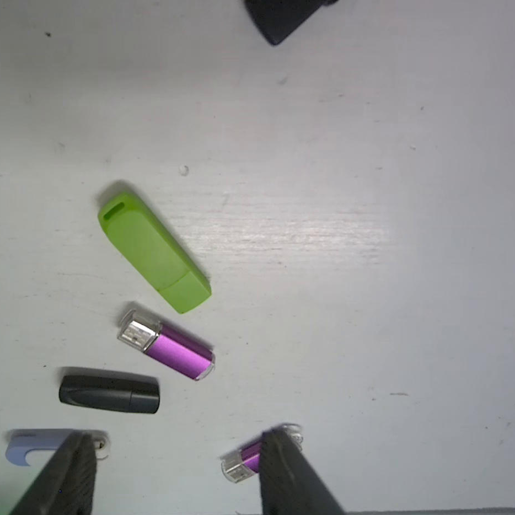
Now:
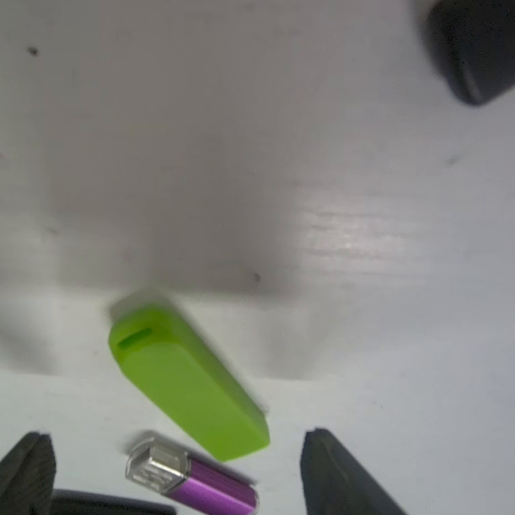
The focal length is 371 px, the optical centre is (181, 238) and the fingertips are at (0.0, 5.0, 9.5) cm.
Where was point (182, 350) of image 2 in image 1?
[145, 220]
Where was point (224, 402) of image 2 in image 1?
[178, 263]
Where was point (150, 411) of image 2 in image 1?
[130, 279]
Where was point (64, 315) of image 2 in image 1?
[68, 207]
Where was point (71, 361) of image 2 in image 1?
[74, 243]
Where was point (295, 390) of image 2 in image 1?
[224, 253]
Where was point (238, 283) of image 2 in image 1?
[174, 175]
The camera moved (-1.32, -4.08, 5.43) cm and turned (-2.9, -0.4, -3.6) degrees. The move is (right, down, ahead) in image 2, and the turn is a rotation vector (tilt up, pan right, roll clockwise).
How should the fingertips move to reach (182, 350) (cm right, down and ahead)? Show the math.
In image 1: (145, 220)
Lens distortion: small
Without the rotation = (145, 220) rotated by (2.9, 0.4, 3.6) degrees = (149, 199)
Shift in y = 199 - 350 = -151 px
Pixels from centre = 199 - 238 = -39 px
Depth = (focal length * move down - pixels from centre * move ahead) / shift = (371 * (-4.08) - (-39) * 5.43) / (-151) = (-1513.68 - (-211.77)) / (-151) = -1301.91 / (-151) = 8.6 cm
Right of the camera: about 0.0 cm
Down from the camera: about 2.4 cm
Offset = (right, down, depth) - fingertips = (0.0, 2.4, 8.6) - (0.0, 5.0, 9.5) = (0.0, -2.6, -0.9) cm
Between the fingers? no
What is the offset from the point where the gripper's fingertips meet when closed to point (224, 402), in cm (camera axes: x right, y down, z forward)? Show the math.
In image 1: (178, 263)
Lens distortion: small
Without the rotation = (178, 263) rotated by (2.9, 0.4, 3.6) degrees = (180, 244)
Shift in y = 244 - 402 = -158 px
Pixels from centre = 244 - 238 = 6 px
Depth = (focal length * move down - pixels from centre * move ahead) / shift = (371 * (-4.08) - 6 * 5.43) / (-158) = (-1513.68 - 32.58) / (-158) = -1546.26 / (-158) = 9.8 cm
Right of the camera: about 1.1 cm
Down from the camera: about 4.0 cm
Offset = (right, down, depth) - fingertips = (1.1, 4.0, 9.8) - (0.0, 5.0, 9.5) = (1.1, -1.0, 0.3) cm
Between the fingers? maybe
